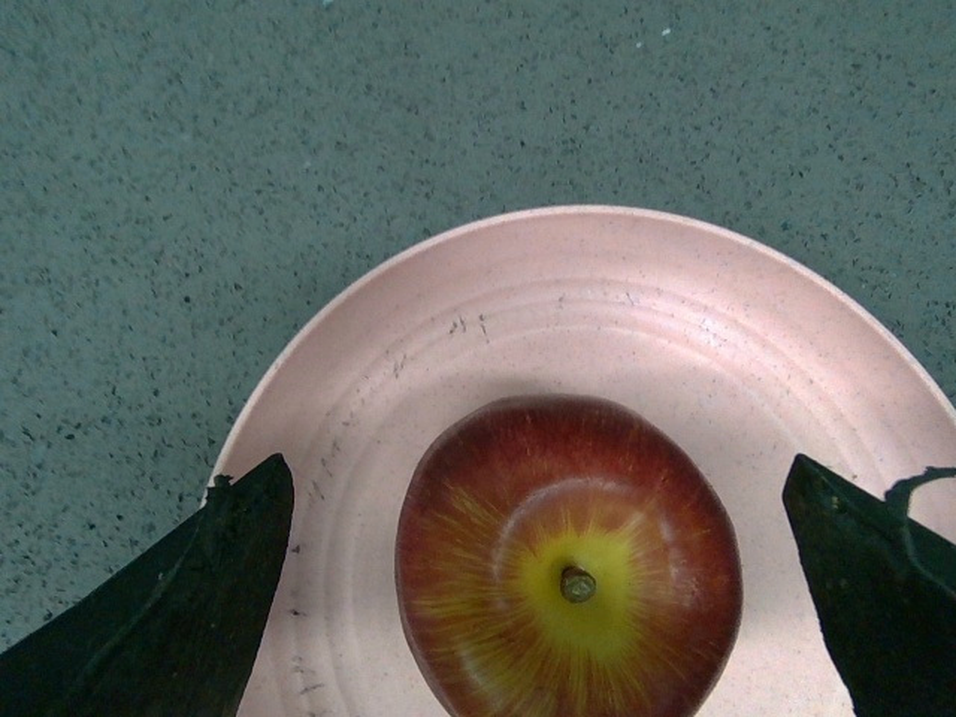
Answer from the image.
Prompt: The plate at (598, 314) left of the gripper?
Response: No

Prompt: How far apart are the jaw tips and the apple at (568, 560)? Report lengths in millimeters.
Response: 22 millimeters

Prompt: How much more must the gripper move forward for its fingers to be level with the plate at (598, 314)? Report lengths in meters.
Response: 0.099 meters

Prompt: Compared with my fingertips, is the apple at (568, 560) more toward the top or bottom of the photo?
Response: Bottom

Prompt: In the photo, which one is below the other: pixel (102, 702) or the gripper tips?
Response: Pixel (102, 702)

